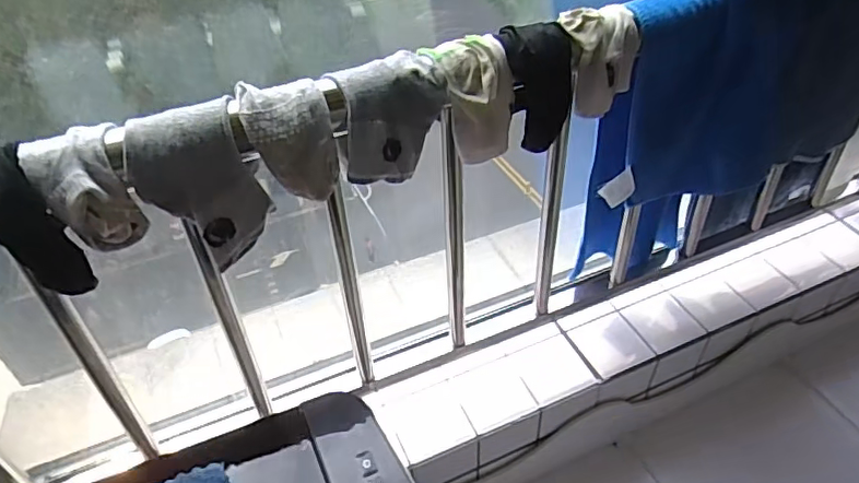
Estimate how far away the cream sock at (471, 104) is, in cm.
56.7
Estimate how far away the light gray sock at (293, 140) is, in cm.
51.1
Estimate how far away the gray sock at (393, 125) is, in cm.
53.6
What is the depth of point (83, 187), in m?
0.44
